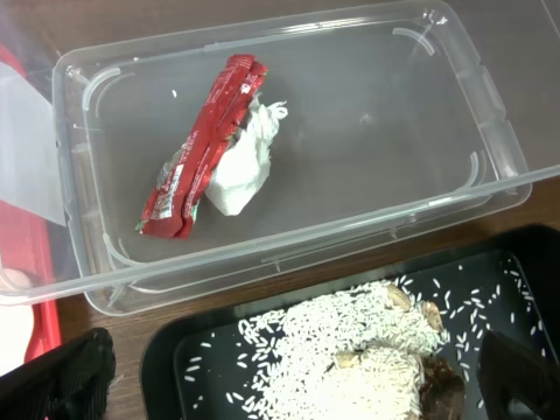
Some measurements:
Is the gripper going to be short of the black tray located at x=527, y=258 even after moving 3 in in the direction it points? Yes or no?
Yes
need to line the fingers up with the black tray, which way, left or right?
Right
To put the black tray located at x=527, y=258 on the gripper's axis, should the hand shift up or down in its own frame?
Down
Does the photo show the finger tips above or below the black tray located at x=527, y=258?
Below
